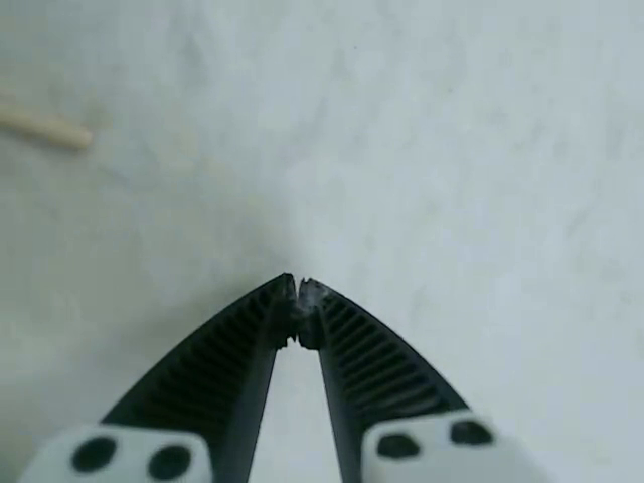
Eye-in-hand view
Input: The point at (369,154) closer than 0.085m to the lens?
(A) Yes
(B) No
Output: B
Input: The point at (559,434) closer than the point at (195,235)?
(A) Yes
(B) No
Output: B
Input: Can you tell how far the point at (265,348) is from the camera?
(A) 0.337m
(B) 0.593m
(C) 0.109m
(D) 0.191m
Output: C
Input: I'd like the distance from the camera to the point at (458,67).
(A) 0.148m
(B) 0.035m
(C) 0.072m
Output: A
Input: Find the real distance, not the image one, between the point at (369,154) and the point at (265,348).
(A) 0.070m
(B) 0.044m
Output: A
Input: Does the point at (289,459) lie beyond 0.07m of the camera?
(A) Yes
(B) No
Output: A
